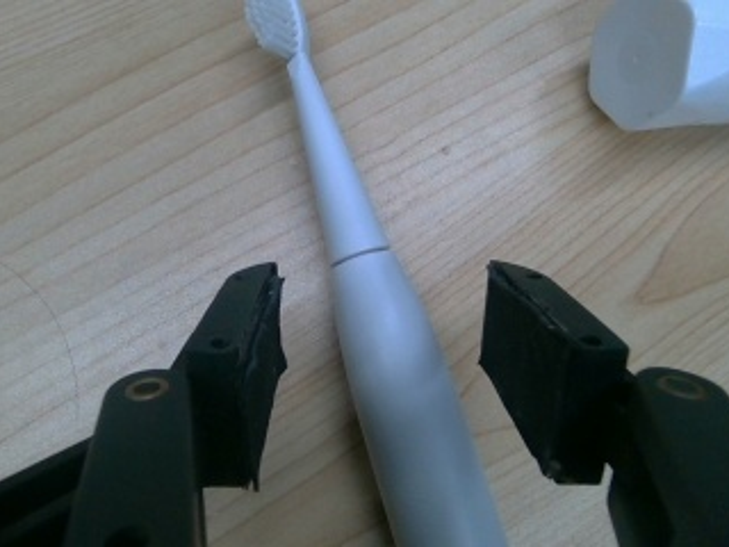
Query: What's the straight distance from the surface at (x=486, y=470) over to the electric toothbrush at (x=386, y=343)? Answer in a sentence.
Result: My estimate is 4.8 cm.
Query: So how far away from us is the electric toothbrush at (x=386, y=343) in this picture? Tell me briefly.
Result: Looks like 11.3 cm.
Query: distance from the surface at (x=219, y=233) to the surface at (x=716, y=137)? Tell me briefly.
Result: About 15.0 cm.
Query: For this image, is the surface at (x=219, y=233) less than 20 cm away from the camera? (yes/no)
Result: yes
